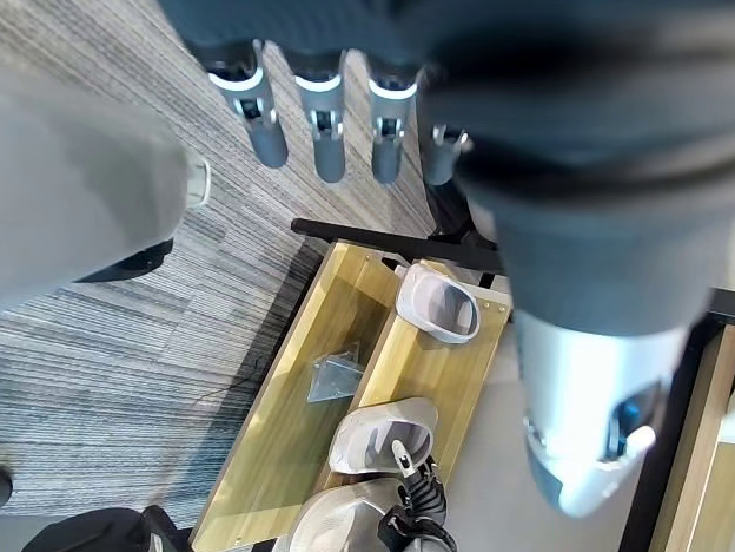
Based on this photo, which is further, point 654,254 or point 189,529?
point 189,529

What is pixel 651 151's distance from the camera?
5.5 cm

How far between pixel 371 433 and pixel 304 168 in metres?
0.507

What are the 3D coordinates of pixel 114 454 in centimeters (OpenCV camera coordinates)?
(-39.9, 28.3, 57.8)

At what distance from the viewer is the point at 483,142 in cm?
6.8

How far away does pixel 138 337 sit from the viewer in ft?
1.882

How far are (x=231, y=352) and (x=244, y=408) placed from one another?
0.134m

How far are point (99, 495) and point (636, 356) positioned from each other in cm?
75.8

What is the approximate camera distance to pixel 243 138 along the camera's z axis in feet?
2.109

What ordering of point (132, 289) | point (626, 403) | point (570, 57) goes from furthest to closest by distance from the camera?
1. point (132, 289)
2. point (626, 403)
3. point (570, 57)

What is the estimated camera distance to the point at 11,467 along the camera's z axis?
484 millimetres

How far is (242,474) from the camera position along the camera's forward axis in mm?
621

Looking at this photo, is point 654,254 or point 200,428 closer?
point 654,254

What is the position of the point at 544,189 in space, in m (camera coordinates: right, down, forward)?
(0.031, -0.015, 0.065)

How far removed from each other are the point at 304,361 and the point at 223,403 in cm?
18.3

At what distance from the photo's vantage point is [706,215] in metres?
0.061

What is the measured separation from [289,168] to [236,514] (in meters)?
0.633

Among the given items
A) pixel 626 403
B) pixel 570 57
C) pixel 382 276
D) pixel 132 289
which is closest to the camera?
pixel 570 57

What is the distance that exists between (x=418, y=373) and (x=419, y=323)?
4.87 inches

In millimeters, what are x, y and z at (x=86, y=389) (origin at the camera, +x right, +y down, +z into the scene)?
(-406, 165, 535)

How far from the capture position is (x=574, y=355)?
0.099 meters

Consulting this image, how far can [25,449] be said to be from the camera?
493 mm

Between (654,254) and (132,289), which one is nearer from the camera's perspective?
(654,254)
